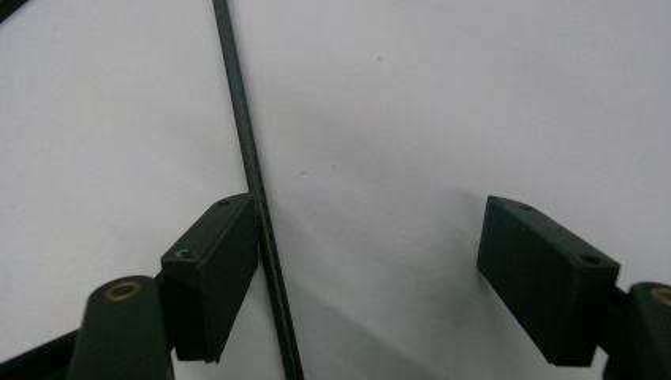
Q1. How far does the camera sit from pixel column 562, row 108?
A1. 13 cm

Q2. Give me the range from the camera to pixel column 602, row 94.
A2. 13 cm

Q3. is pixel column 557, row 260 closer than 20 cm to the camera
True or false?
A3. true

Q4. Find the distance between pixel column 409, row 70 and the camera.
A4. 13 cm

